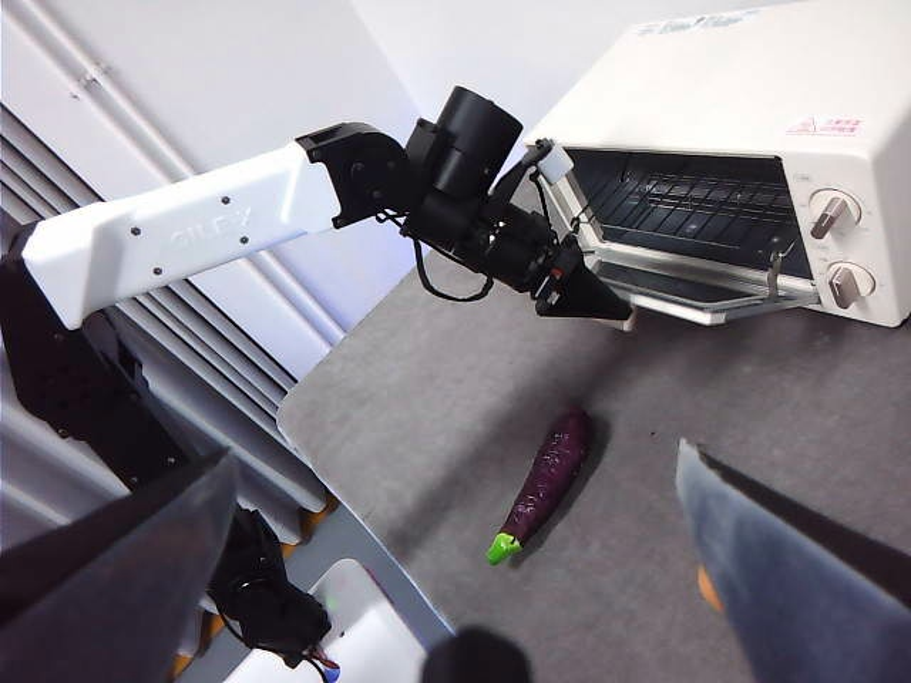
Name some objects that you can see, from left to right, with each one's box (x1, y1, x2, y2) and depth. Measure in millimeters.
purple eggplant: [487, 408, 592, 565]; 600 mm
white toaster oven: [530, 0, 911, 326]; 504 mm

